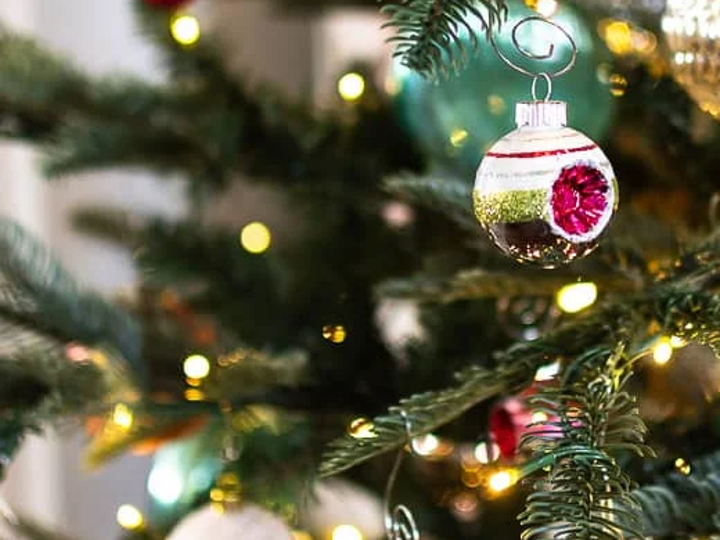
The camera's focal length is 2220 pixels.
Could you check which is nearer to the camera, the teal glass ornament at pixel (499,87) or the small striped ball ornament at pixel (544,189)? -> the small striped ball ornament
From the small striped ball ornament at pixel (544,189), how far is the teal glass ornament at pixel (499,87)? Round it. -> about 0.25 m
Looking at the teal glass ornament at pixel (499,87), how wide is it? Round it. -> about 0.09 m
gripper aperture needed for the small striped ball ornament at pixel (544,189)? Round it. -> about 0.05 m
